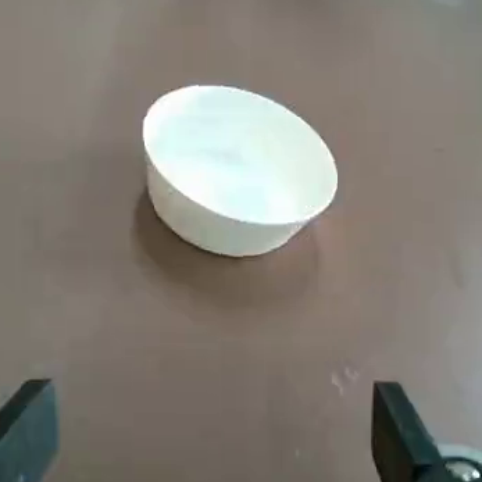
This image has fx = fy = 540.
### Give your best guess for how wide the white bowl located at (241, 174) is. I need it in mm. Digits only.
114

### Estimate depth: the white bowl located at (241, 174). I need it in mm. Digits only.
358

